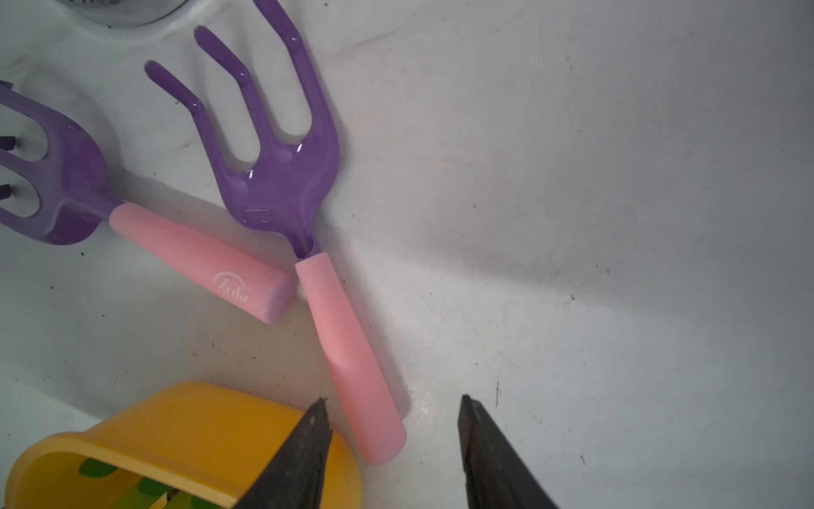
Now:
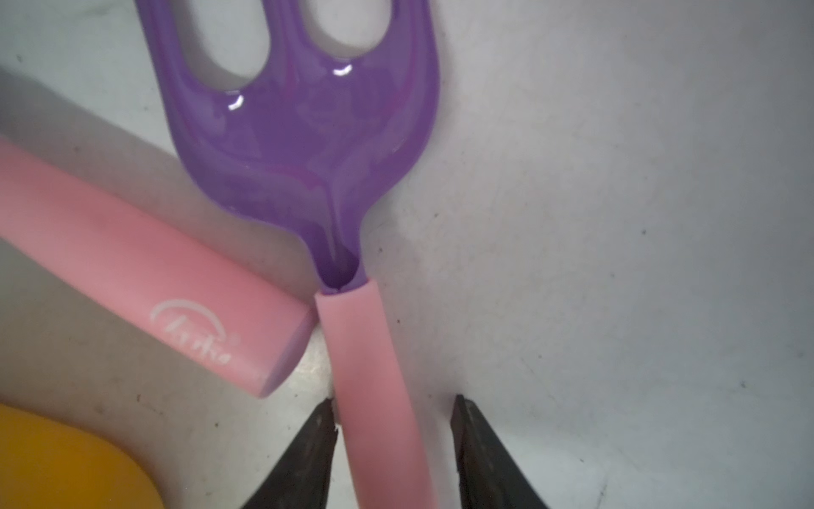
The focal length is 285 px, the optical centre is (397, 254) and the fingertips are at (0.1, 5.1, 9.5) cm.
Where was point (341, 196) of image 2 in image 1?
[300, 212]
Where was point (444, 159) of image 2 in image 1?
[352, 184]
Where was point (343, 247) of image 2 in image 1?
[306, 236]
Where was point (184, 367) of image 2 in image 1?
[234, 323]
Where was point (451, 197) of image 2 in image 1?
[359, 205]
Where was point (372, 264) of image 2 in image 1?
[323, 246]
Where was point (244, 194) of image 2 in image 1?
[256, 219]
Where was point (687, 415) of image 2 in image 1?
[540, 324]
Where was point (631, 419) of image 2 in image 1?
[502, 331]
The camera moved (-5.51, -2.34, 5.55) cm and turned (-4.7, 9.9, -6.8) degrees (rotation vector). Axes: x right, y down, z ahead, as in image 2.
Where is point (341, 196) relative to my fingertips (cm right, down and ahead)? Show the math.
Same point in image 1: (300, 212)
Lens distortion: small
Corrected for the turn = (300, 212) rotated by (4.7, -9.9, 6.8) degrees = (247, 168)
Disparity in x = 247 - 341 = -94 px
Pixels from centre = 247 - 397 = -150 px
Depth = (focal length · move right - pixels from centre · move ahead) / disparity = (285 · (-5.51) - (-150) · 5.55) / (-94) = (-1570.35 - (-832.5)) / (-94) = -737.85 / (-94) = 7.8 cm
Right of the camera = (x - centre x) · depth / focal length = (341 - 397) · 7.8 / 285 = -1.5 cm
Down from the camera = (y - centre y) · depth / focal length = (196 - 254) · 7.8 / 285 = -1.6 cm
Offset = (right, down, depth) - fingertips = (-1.5, -1.6, 7.8) - (0.1, 5.1, 9.5) = (-1.6, -6.7, -1.7) cm
Between the fingers? no
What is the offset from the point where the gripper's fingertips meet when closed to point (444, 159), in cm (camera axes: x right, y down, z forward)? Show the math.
Same point in image 1: (352, 184)
Lens distortion: small
Corrected for the turn = (352, 184) rotated by (4.7, -9.9, 6.8) degrees = (309, 147)
Disparity in x = 309 - 444 = -135 px
Pixels from centre = 309 - 397 = -88 px
Depth = (focal length · move right - pixels from centre · move ahead) / disparity = (285 · (-5.51) - (-88) · 5.55) / (-135) = (-1570.35 - (-488.4)) / (-135) = -1081.95 / (-135) = 8.0 cm
Right of the camera ≈ 1.3 cm
Down from the camera ≈ -2.5 cm
Offset = (right, down, depth) - fingertips = (1.3, -2.5, 8.0) - (0.1, 5.1, 9.5) = (1.2, -7.6, -1.5) cm
Between the fingers? no
